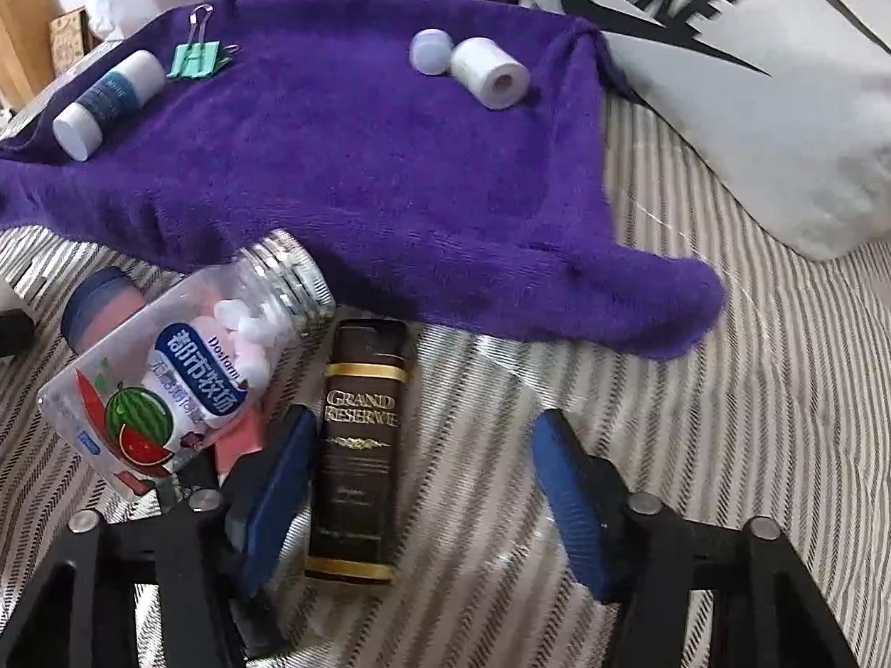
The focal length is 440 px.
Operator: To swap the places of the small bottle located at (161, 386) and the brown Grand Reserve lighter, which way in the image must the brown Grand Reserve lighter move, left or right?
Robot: Left.
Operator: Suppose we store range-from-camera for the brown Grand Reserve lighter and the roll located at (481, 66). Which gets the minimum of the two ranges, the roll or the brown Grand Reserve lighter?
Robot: The brown Grand Reserve lighter.
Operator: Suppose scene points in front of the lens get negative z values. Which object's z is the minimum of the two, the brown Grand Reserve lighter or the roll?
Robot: The roll.
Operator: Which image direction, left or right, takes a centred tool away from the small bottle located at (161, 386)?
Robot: Right.
